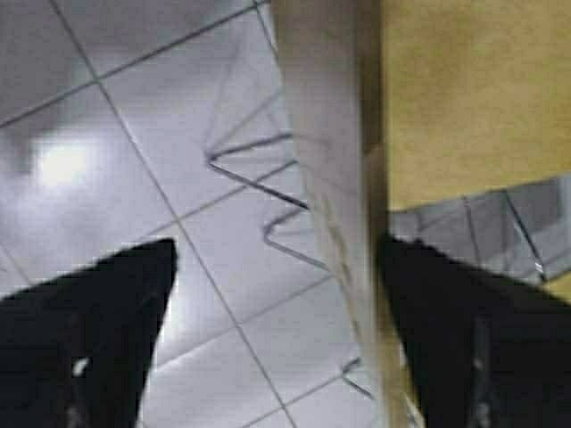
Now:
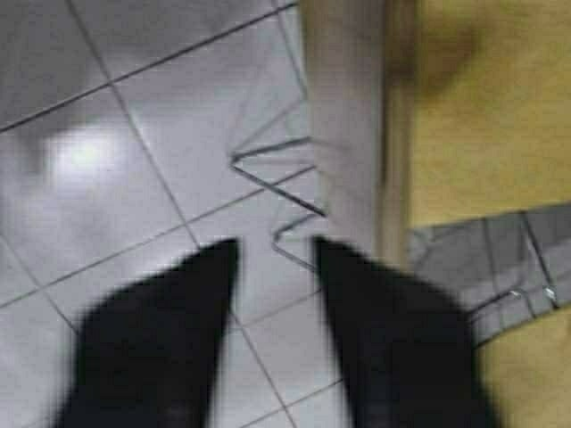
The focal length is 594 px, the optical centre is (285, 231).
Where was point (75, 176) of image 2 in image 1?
[64, 177]
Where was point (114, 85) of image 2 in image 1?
[101, 82]
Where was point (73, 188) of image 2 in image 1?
[63, 188]
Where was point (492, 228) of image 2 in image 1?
[476, 214]
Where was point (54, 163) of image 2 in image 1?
[42, 163]
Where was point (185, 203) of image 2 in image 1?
[174, 200]
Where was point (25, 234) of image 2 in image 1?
[16, 236]
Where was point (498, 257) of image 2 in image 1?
[484, 242]
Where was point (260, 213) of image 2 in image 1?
[250, 207]
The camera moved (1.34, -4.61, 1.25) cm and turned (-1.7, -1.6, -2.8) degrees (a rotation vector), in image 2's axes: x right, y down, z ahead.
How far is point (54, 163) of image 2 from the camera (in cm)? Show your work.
Match in image 1: (42, 163)
Lens distortion: small
Corrected for the turn = (42, 163) rotated by (1.7, 1.6, 2.8) degrees = (64, 135)
Parallax in y = 135 - 163 = -28 px
Pixels from centre = 135 - 231 = -96 px
Depth = (focal length × move down - pixels from centre × move ahead) / parallax = (594 × (-4.61) - (-96) × 1.25) / (-28) = (-2738.34 - (-120)) / (-28) = -2618.34 / (-28) = 93.5 cm
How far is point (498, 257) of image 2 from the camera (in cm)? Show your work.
Match in image 1: (484, 242)
Lens distortion: small
Corrected for the turn = (484, 242) rotated by (1.7, 1.6, 2.8) degrees = (502, 235)
Parallax in y = 235 - 257 = -22 px
Pixels from centre = 235 - 231 = 4 px
Depth = (focal length × move down - pixels from centre × move ahead) / parallax = (594 × (-4.61) - 4 × 1.25) / (-22) = (-2738.34 - 5) / (-22) = -2743.34 / (-22) = 124.7 cm
